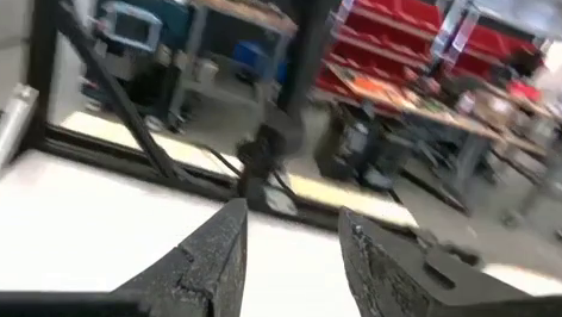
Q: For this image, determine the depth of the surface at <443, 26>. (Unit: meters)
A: 4.12 m
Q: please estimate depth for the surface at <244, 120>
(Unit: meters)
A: 3.37 m
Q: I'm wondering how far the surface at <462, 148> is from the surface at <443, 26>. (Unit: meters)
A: 1.35 m
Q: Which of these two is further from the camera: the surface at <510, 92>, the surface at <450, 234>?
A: The surface at <510, 92>
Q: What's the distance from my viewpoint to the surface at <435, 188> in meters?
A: 3.43 m
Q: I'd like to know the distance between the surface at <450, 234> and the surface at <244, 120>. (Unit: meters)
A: 1.82 m
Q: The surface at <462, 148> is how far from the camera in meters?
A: 3.70 m
